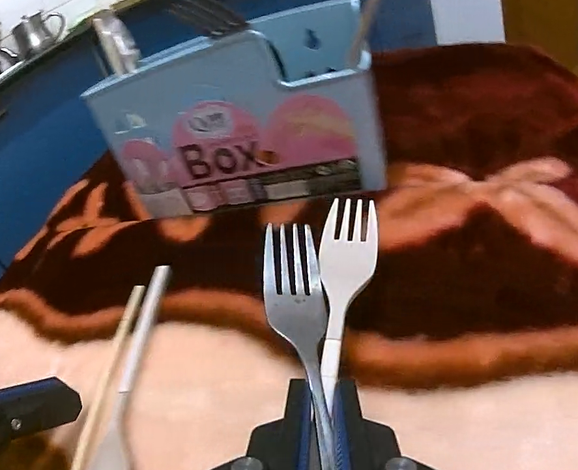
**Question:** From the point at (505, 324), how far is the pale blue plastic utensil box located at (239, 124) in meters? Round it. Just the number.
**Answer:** 0.18

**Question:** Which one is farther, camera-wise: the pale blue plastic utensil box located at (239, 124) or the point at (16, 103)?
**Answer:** point at (16, 103)

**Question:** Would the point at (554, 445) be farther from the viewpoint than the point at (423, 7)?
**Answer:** Nope.

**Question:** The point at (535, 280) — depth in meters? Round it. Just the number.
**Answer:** 0.15

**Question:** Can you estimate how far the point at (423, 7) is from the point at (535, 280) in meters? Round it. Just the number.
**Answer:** 1.50

